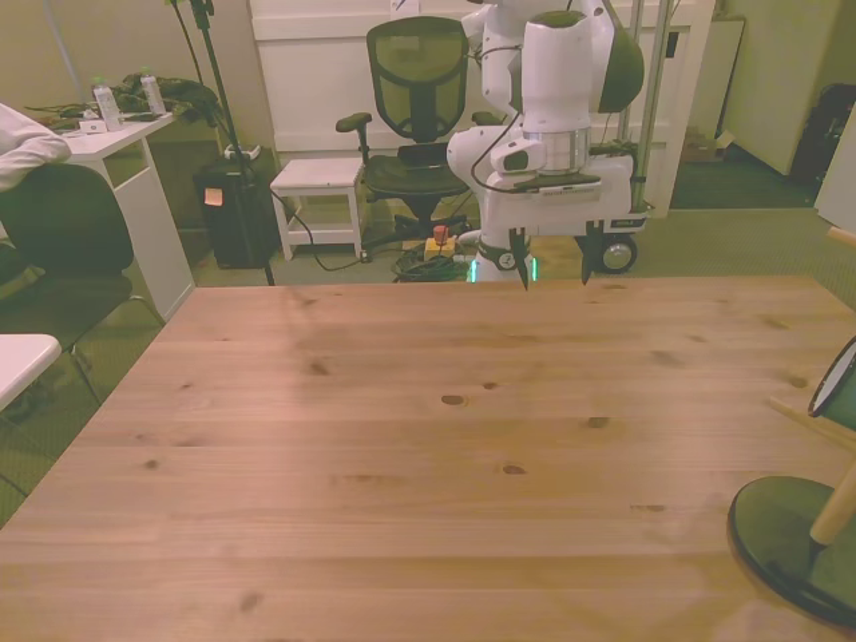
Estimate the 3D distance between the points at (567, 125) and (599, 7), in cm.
24.1
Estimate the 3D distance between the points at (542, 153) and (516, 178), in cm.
4.6
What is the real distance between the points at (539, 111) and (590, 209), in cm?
15.1
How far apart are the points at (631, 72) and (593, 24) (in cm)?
11.8
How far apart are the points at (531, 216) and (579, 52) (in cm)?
20.3
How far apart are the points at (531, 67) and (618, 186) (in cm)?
19.3
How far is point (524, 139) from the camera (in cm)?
68.3
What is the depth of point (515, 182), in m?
0.695
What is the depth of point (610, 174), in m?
0.694
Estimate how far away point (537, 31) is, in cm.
61.6
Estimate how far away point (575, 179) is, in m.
0.698
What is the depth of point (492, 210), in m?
0.716
